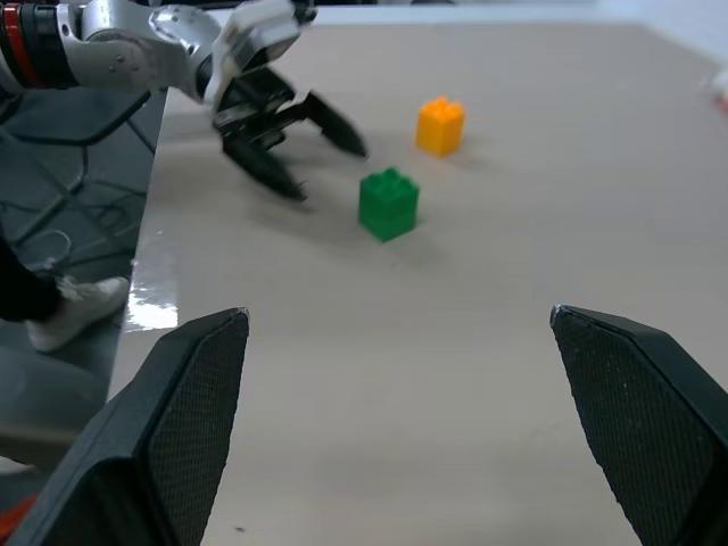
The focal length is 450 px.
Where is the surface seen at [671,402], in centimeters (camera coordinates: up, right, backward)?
(-1.9, 4.6, -6.5)

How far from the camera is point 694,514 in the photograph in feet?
0.200

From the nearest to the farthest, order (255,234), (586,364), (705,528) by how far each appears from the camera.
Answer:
(705,528) < (586,364) < (255,234)

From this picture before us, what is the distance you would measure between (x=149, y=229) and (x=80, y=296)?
1083 mm

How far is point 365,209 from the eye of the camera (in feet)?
0.972

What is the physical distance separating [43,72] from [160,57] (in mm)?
83

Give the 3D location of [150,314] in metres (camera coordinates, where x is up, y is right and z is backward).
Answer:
(-0.023, -0.116, -0.250)

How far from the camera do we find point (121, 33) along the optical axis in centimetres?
30.5

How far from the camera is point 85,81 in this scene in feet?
1.072

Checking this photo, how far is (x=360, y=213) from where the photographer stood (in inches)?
11.91

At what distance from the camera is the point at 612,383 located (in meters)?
0.079

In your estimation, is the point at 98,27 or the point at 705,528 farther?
the point at 98,27

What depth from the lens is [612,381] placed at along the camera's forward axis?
0.260 ft

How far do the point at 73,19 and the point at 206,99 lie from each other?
0.101m

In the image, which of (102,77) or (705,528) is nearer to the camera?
(705,528)

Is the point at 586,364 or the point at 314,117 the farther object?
the point at 314,117

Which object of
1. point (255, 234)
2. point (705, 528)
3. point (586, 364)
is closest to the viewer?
point (705, 528)

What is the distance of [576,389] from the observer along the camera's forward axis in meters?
0.092

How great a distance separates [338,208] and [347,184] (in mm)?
30

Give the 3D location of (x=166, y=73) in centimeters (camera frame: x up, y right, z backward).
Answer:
(14.8, -14.2, -33.0)

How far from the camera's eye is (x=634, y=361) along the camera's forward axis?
73 mm

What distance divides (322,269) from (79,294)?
46.36 inches

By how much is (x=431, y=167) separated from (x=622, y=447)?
0.992 feet
